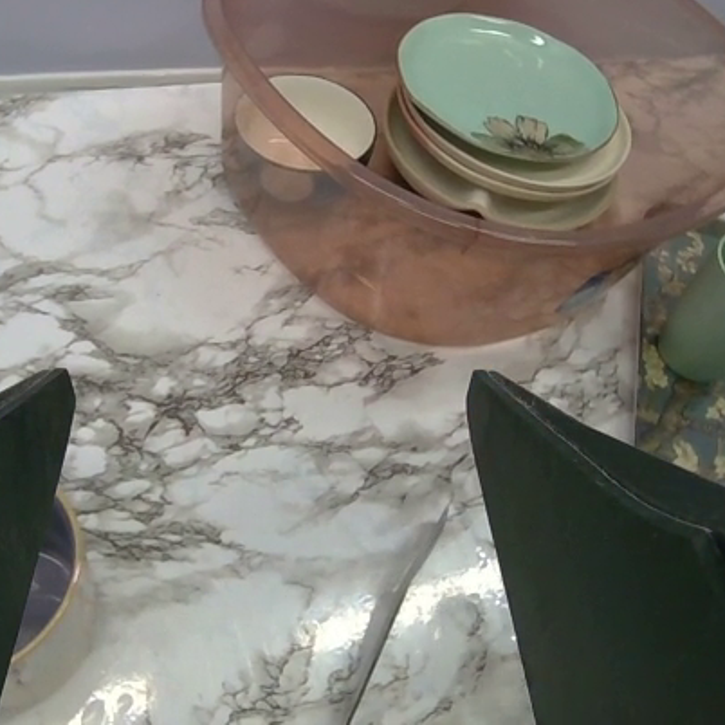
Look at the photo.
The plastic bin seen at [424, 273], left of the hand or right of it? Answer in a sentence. The side of the gripper that the plastic bin is on is the right.
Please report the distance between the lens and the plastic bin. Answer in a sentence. In this image, the depth of the plastic bin is roughly 433 millimeters.
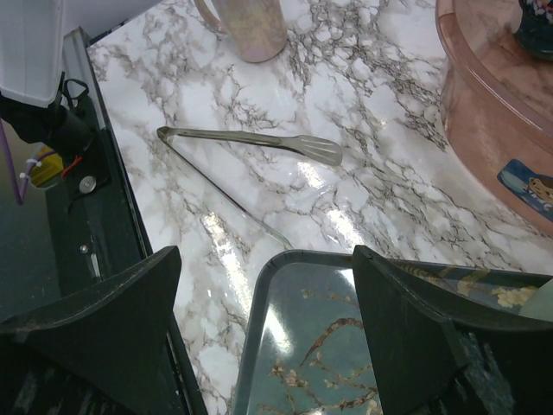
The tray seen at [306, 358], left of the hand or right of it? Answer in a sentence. The side of the gripper that the tray seen at [306, 358] is on is the right.
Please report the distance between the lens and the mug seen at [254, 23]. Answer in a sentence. In this image, the depth of the mug seen at [254, 23] is roughly 453 millimeters.
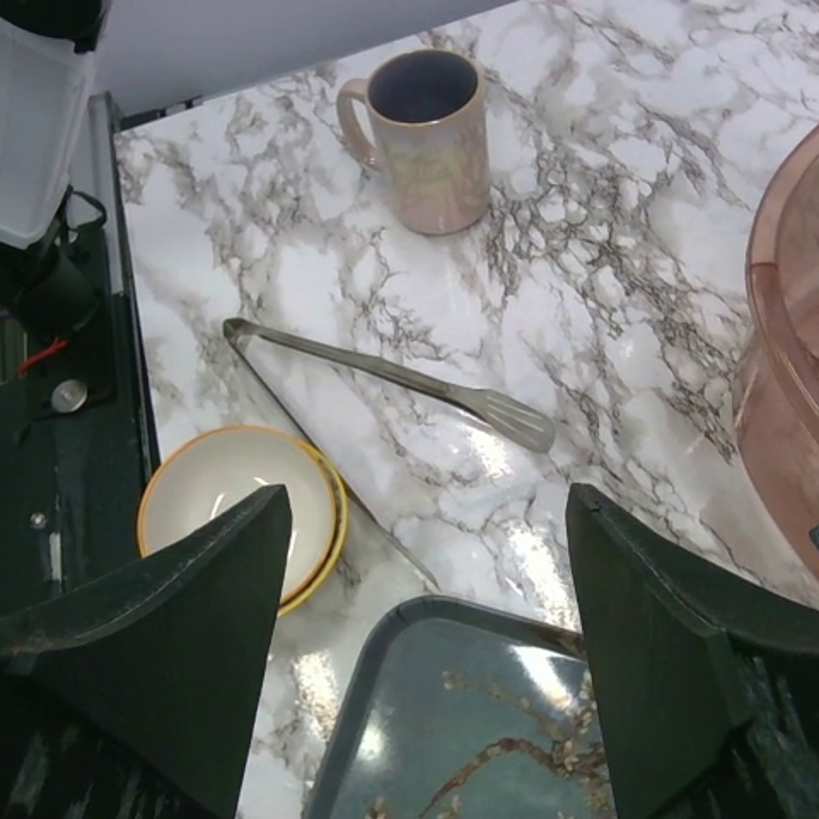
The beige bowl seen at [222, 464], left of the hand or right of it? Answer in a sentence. The side of the gripper that the beige bowl seen at [222, 464] is on is the left.
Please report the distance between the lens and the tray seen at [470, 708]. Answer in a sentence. In this image, the depth of the tray seen at [470, 708] is roughly 391 millimeters.
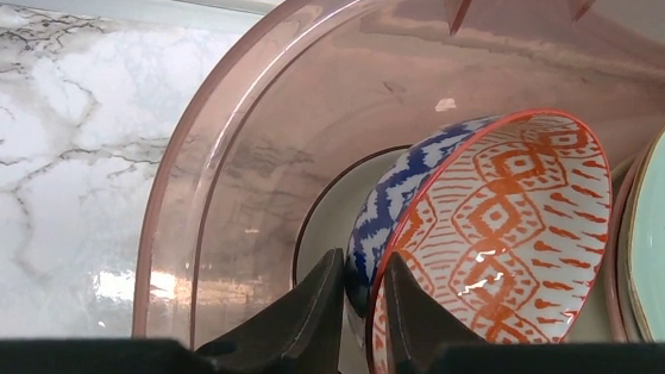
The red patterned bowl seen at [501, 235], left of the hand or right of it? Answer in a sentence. The side of the gripper that the red patterned bowl seen at [501, 235] is on is the right.
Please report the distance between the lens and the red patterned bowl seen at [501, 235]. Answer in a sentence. In this image, the depth of the red patterned bowl seen at [501, 235] is roughly 190 millimeters.
